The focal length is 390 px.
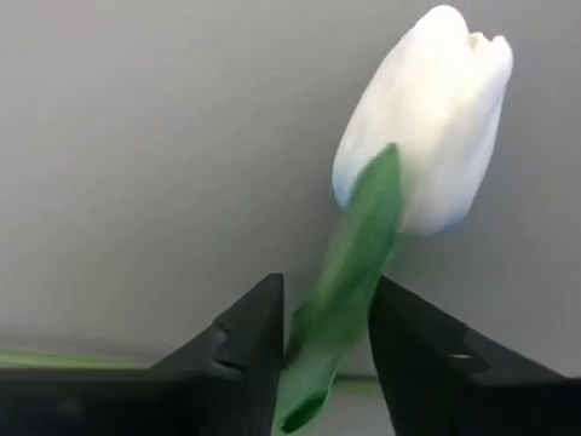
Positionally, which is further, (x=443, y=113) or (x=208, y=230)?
(x=208, y=230)

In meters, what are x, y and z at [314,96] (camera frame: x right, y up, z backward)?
(0.006, 0.030, -0.095)

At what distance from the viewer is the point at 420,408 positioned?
0.235 ft

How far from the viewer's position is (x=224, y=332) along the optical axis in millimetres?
69

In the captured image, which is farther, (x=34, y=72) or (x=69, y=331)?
(x=69, y=331)

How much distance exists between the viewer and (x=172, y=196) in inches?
4.05

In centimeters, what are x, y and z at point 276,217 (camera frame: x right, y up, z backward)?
(-0.4, 0.0, -10.4)

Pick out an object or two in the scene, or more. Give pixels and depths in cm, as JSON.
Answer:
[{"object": "stem", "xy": [11, 356], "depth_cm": 11.4}]

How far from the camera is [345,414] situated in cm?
12.4

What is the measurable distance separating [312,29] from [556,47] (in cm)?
5.9

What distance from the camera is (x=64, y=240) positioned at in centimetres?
10.6

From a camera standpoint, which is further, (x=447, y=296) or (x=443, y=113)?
(x=447, y=296)

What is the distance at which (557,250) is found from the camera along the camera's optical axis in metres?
0.109

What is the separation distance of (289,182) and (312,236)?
0.053 feet

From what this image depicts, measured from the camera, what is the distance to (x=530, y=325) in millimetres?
115

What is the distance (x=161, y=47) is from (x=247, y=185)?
0.126 feet

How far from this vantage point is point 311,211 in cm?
10.4

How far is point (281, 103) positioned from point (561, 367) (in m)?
0.116
